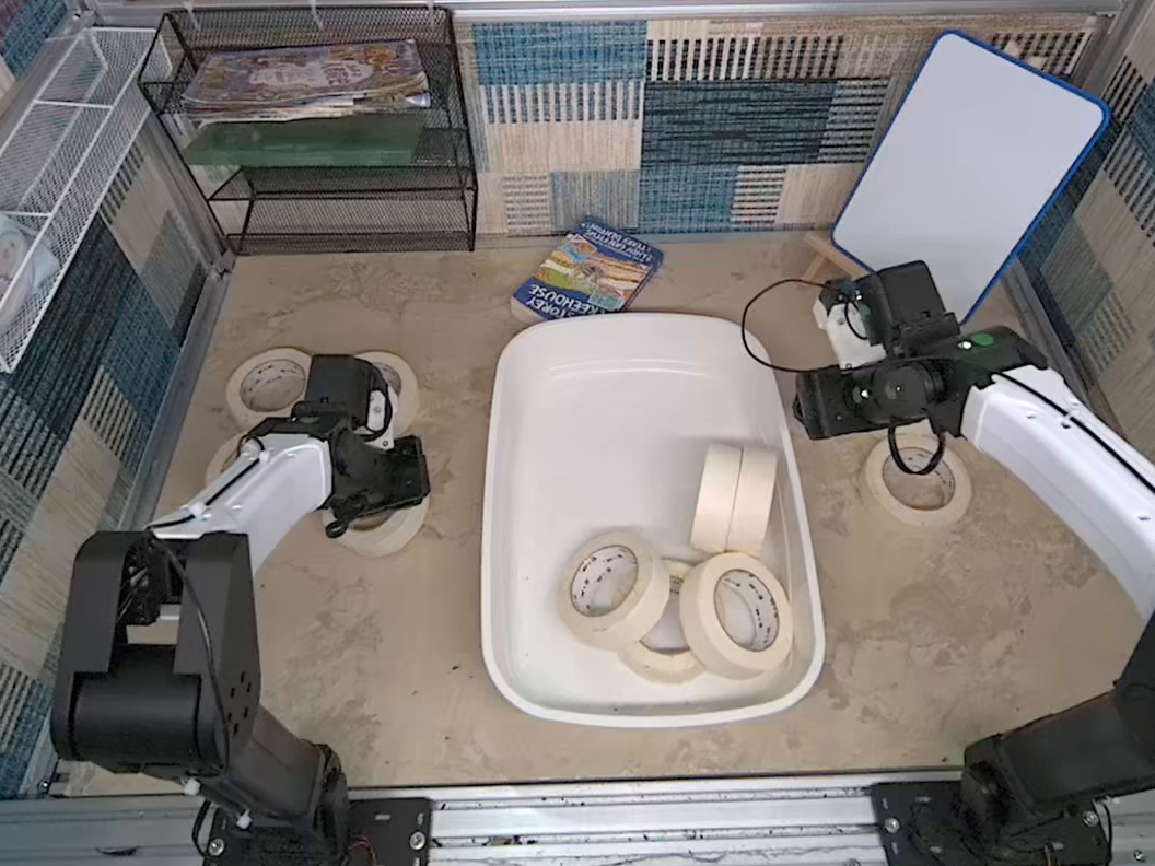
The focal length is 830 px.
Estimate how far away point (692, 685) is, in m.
0.833
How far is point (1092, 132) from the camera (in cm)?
86.8
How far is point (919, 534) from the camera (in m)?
0.936
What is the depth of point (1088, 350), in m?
1.099
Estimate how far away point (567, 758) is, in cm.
79.8
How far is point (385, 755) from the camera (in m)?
0.798
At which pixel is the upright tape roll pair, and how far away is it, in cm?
(733, 510), 84.8 cm
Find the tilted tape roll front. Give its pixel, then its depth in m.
(736, 617), 0.875 m
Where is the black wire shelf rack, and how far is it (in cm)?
(378, 163), 95.3 cm
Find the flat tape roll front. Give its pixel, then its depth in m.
(654, 663), 0.819 m
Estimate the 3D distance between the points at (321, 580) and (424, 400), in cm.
25.0
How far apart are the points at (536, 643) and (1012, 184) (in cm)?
70.8
